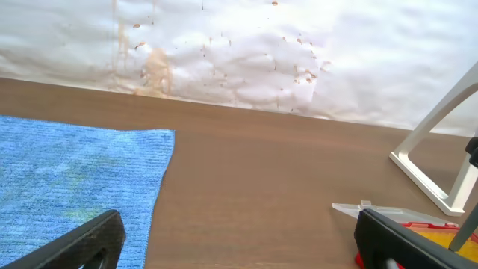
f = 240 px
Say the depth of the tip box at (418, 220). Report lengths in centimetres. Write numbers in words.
thirty-six centimetres

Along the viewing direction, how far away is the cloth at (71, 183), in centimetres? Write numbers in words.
thirty-two centimetres

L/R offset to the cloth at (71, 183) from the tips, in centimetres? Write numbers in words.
left: twenty-three centimetres

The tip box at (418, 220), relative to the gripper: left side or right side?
right

